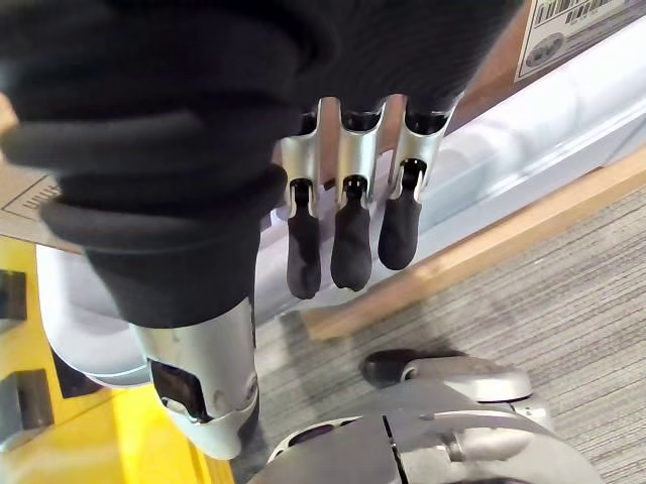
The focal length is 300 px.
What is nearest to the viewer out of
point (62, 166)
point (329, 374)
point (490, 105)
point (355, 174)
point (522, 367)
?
point (62, 166)

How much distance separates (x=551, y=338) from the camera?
19.33 inches

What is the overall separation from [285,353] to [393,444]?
51.7cm

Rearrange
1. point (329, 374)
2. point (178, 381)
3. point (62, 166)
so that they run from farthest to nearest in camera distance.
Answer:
point (329, 374), point (178, 381), point (62, 166)

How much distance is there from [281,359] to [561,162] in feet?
1.879

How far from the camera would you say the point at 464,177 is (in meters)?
0.157

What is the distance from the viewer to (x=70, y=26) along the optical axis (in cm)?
3.6

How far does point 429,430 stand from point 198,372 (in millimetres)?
123

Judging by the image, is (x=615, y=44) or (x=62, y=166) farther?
(x=615, y=44)

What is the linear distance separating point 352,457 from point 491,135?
16.3cm

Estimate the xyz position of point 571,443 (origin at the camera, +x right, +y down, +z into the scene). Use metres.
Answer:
(0.387, 0.290, 0.453)

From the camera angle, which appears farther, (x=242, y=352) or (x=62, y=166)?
(x=242, y=352)

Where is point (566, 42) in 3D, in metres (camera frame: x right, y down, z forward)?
(0.129, -0.108, 0.154)

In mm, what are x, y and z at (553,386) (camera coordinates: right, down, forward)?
(373, 212, 476)

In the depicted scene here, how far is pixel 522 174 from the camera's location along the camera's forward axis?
166 millimetres

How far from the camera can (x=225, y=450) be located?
8.8 centimetres

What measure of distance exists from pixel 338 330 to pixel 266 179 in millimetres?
489

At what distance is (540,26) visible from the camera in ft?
0.467

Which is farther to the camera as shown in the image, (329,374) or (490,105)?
(329,374)

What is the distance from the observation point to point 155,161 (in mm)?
46

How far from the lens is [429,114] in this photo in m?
0.105

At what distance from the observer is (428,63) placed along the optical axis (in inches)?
2.42

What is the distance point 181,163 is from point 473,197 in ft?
0.545
